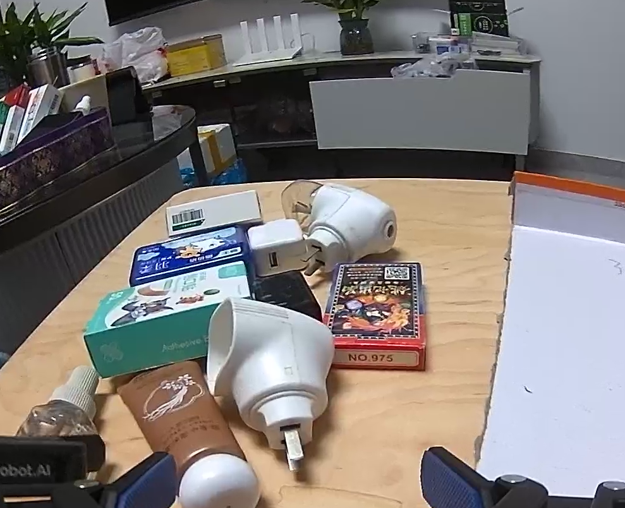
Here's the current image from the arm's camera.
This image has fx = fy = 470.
camera range to the spot at pixel x=299, y=141 - 1490 mm.
camera range to the spot at pixel x=1, y=2 - 1827 mm.
camera range to the spot at pixel x=486, y=275 - 323 mm.
camera range to the spot at pixel x=608, y=357 - 230 mm.
camera range to the spot at pixel x=481, y=401 - 219 mm.
camera range to the spot at pixel x=122, y=371 - 248 mm.
the spot at pixel x=418, y=232 distance to camera - 391 mm.
point-to-point distance the spot at pixel x=608, y=357–the spot at pixel x=418, y=232 - 196 mm.
